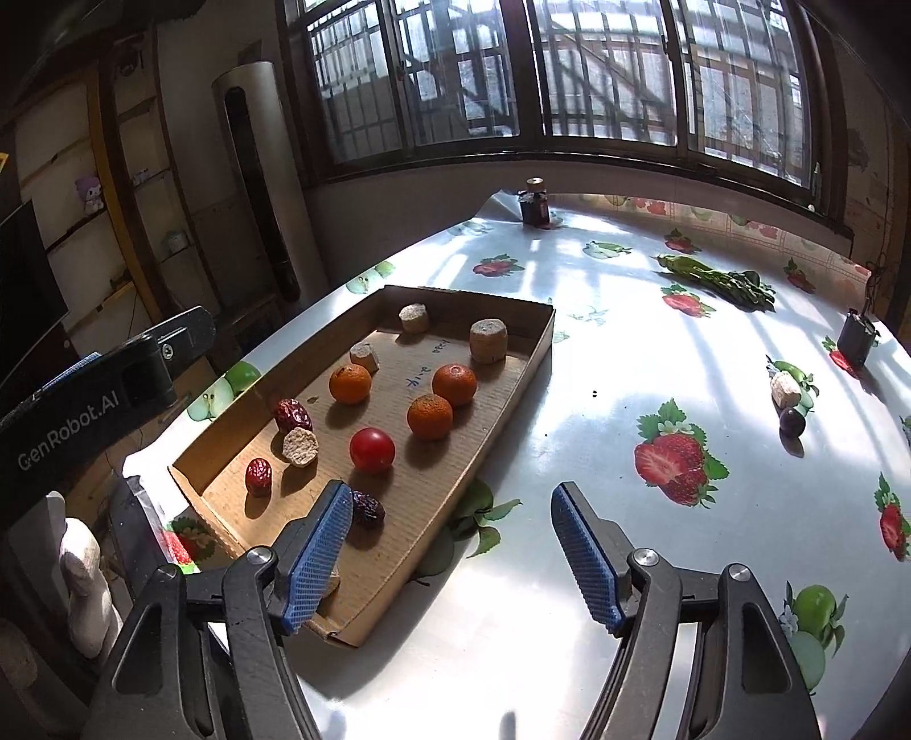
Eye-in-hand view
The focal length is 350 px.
the dark date is the destination; in depth from the camera, the small dark jar goes closer
direction to move the small dark jar to reach the red tomato at (372,451), left or right: left
For the shallow cardboard tray at (529,364) to get to the red tomato at (372,451), it must be dragged across the image to the left.
The shallow cardboard tray at (529,364) is the target; the vertical direction the dark date needs to travel in the image is up.
the depth move for the shallow cardboard tray at (529,364) to reach the small dark jar, relative to the camera, is farther
